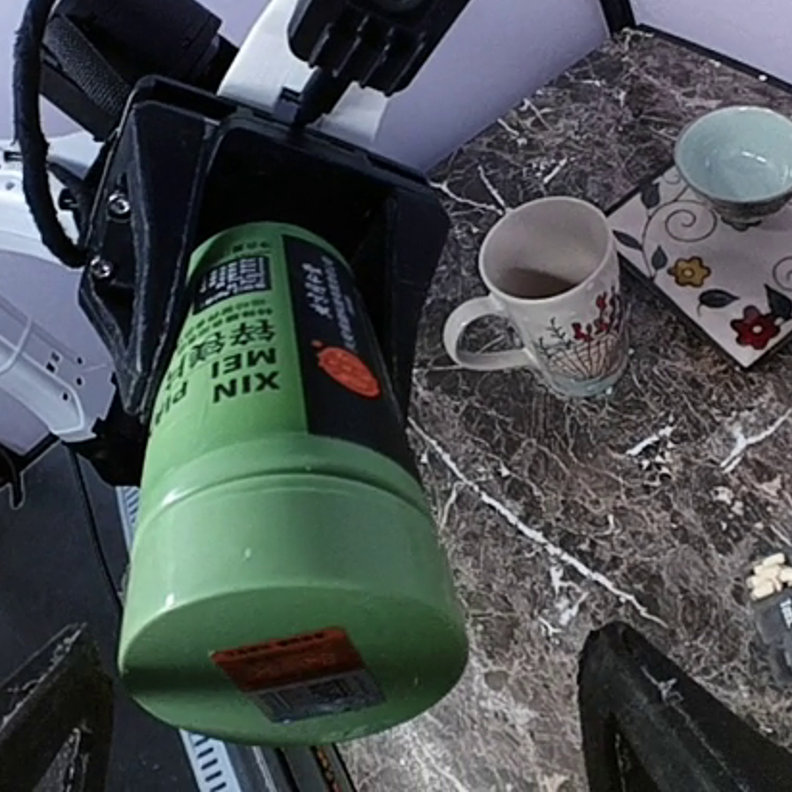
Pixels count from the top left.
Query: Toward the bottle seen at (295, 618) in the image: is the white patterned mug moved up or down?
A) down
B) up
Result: A) down
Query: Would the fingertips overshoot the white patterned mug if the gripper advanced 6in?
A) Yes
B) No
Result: B) No
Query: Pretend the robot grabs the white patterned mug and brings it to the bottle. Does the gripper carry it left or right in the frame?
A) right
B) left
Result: B) left
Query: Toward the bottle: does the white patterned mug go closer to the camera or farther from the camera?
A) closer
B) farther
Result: A) closer
